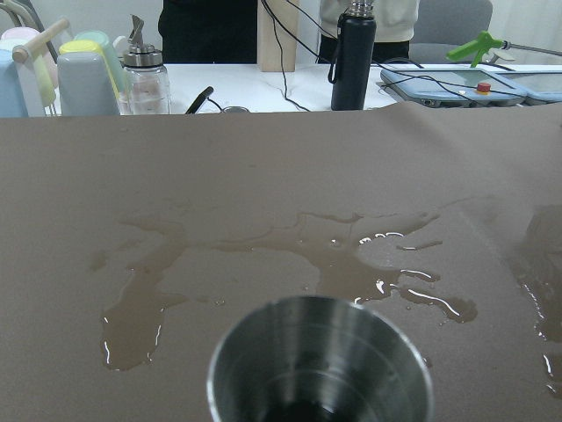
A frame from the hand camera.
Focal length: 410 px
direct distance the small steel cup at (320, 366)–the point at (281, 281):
167 mm
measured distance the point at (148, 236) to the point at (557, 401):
278 mm
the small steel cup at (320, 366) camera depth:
113 mm
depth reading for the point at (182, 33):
1371 mm
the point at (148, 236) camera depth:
313 mm
